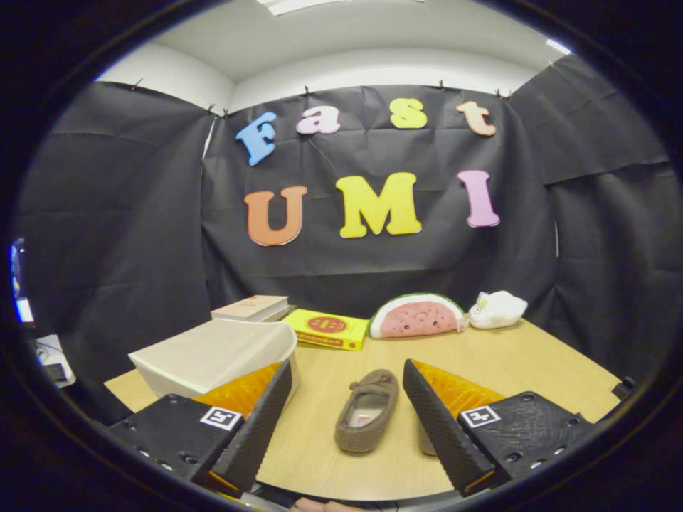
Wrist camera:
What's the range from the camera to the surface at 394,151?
97.8 cm

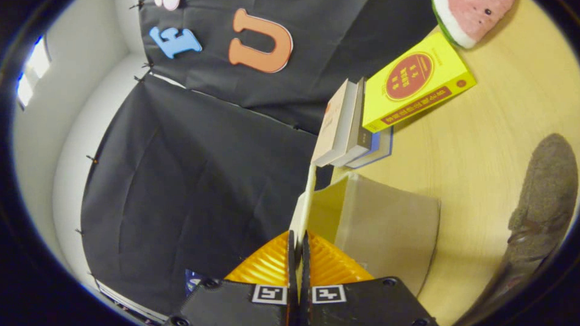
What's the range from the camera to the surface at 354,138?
44.1 cm

